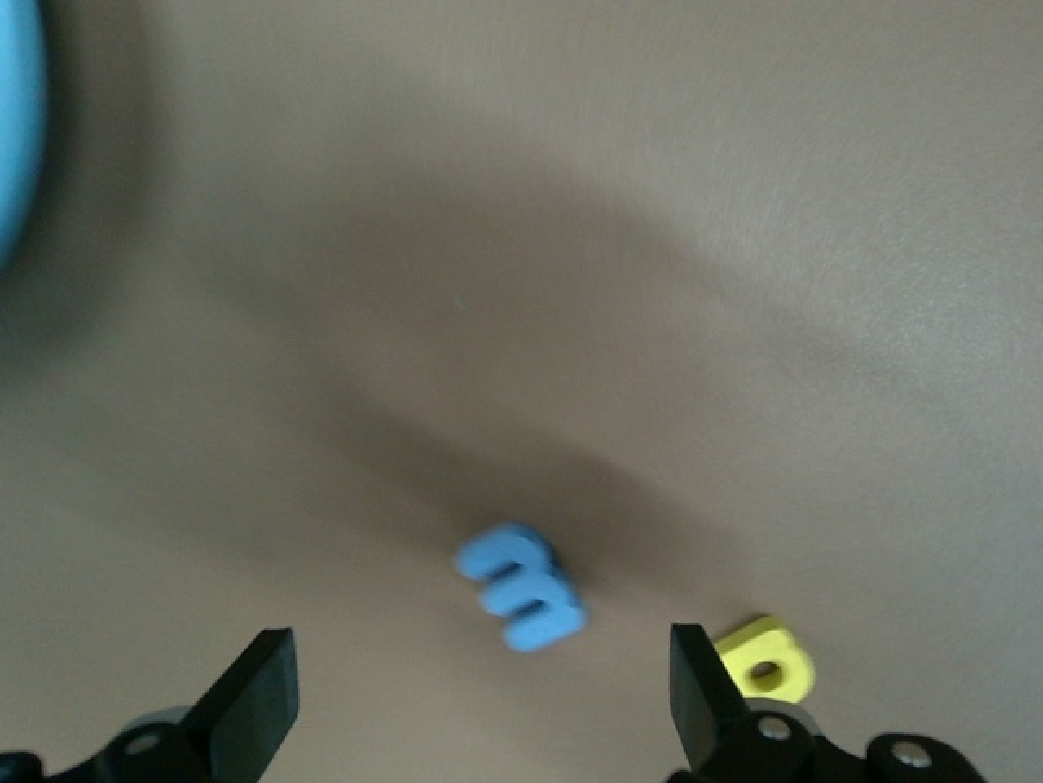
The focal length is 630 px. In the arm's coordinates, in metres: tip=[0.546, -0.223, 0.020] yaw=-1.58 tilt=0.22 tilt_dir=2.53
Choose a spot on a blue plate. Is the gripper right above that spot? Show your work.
Blue plate: pixel (26, 145)
Spot straight below the gripper: (501, 586)
Gap right in the image ≈ -0.114 m
Gap up in the image ≈ 0.125 m
Image right, in the arm's axes = (cos(yaw), sin(yaw)) = (cos(-1.58), sin(-1.58)) = (-0.009, -1.000)
Image up, in the arm's axes = (-sin(yaw), cos(yaw)) = (1.000, -0.009)
Move = gap right × image right + gap up × image up = -0.114 × (-0.009, -1.000) + 0.125 × (1.000, -0.009) = (0.126, 0.113) m
Target = tip + move = (0.546, -0.223) + (0.126, 0.113) = (0.672, -0.110) m
Length of the move = √(0.126² + 0.113²) = 0.169 m
Lined up (within 0.02 m)? 0.169 ≥ 0.02, so no
